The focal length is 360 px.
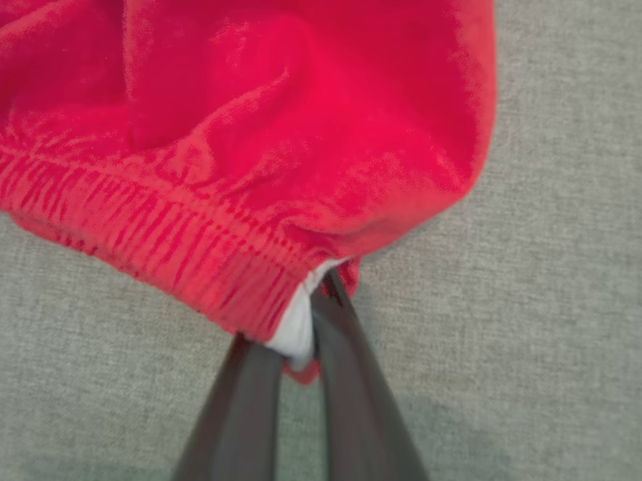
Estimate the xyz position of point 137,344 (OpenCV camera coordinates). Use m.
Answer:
(-0.056, 0.032, 0.103)

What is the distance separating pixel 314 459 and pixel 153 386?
51 mm

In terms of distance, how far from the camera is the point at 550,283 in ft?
0.348

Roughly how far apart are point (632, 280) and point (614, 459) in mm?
50

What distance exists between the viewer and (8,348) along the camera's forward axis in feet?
0.342

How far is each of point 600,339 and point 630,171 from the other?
5.1cm

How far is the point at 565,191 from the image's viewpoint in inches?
4.32

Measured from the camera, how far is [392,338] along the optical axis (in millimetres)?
104

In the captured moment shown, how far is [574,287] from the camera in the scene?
0.106m

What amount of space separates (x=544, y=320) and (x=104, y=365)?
0.130 meters

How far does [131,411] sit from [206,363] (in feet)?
0.090

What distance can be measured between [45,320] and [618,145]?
0.187 meters

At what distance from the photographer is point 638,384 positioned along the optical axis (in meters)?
0.104

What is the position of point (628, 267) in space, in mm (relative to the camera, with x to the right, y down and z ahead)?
(88, 8, 107)

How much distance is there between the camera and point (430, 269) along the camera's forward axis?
0.106 meters

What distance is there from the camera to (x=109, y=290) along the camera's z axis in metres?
0.106

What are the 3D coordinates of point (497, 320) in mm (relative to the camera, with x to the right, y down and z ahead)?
(50, 23, 105)

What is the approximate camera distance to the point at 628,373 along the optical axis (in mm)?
104
